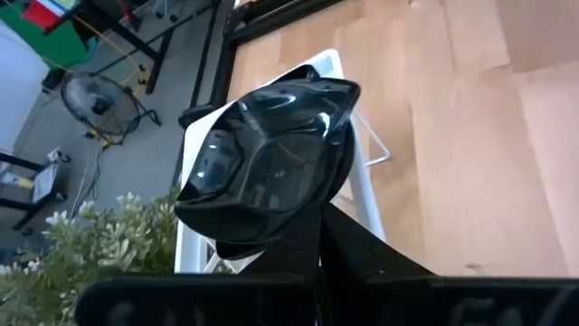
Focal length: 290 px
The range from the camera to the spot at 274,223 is 12.5 centimeters.
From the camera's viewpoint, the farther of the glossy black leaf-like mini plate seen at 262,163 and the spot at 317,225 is the glossy black leaf-like mini plate seen at 262,163.
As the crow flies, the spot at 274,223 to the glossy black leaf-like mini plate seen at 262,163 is 2.8 centimeters.
